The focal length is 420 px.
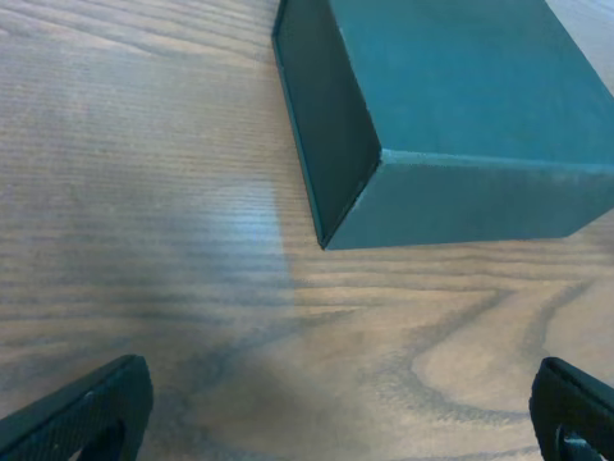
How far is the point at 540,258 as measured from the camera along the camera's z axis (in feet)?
0.929

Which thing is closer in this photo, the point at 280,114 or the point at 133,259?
the point at 133,259

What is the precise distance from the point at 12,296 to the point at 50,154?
0.075 m

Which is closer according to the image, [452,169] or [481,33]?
[452,169]

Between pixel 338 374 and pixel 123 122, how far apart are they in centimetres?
17.9

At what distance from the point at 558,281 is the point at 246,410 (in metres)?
0.227

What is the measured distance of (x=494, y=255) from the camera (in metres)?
0.272

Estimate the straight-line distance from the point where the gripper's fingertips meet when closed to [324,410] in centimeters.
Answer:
10.7

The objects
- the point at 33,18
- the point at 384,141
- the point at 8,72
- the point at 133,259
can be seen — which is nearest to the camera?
the point at 384,141

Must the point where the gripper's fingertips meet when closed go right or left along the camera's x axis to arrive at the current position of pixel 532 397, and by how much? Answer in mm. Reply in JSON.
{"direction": "right", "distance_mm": 46}

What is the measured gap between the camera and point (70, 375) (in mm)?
171

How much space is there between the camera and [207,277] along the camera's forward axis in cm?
20.7

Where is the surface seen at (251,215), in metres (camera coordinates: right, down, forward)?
(-0.030, -0.008, 0.232)

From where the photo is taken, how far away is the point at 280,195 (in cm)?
24.5

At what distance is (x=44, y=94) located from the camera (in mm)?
233

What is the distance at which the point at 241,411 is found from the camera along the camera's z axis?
181 millimetres

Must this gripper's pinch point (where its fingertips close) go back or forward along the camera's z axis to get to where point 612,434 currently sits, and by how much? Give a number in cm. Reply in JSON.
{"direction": "back", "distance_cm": 3.0}

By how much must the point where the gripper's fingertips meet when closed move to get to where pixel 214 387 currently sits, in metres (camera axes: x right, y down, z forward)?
(-0.046, 0.034, 0.088)

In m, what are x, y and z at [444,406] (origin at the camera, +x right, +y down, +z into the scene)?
(0.071, 0.090, 0.208)

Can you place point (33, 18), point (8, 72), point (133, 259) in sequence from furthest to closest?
1. point (33, 18)
2. point (8, 72)
3. point (133, 259)

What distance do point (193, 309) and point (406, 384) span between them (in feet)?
0.366

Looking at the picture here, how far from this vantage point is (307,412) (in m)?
0.188

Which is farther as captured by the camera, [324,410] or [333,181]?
[333,181]

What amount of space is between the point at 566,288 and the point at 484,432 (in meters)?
0.130

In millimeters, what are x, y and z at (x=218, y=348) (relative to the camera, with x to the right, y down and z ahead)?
(-40, 54, 192)

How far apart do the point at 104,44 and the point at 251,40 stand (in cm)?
9.8

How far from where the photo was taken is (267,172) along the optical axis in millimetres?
251
